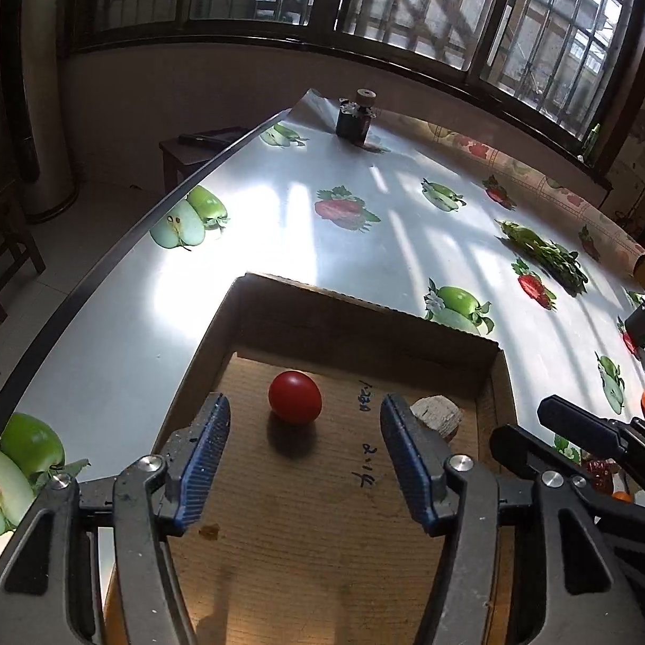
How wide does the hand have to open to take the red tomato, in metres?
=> The red tomato is approximately 0.034 meters in width.
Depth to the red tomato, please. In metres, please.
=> By my estimate, the red tomato is 0.179 meters from the camera.
